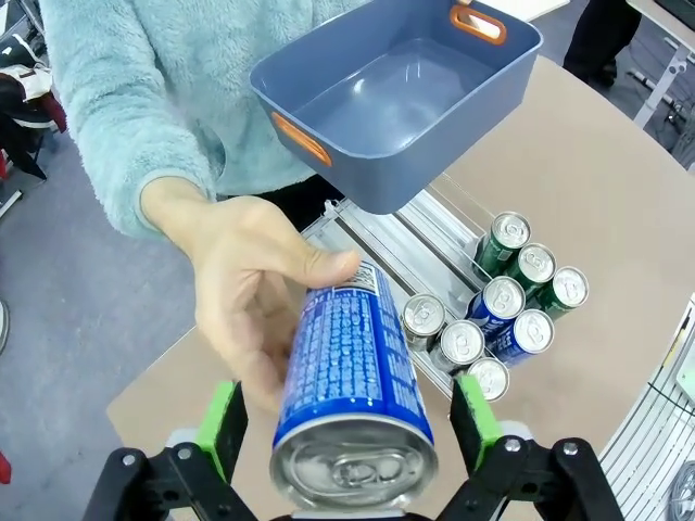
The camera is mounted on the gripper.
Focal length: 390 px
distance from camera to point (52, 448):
1321 millimeters
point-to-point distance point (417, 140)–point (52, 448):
2044 millimeters
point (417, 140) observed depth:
291 millimeters
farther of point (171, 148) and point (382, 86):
Point (382, 86)
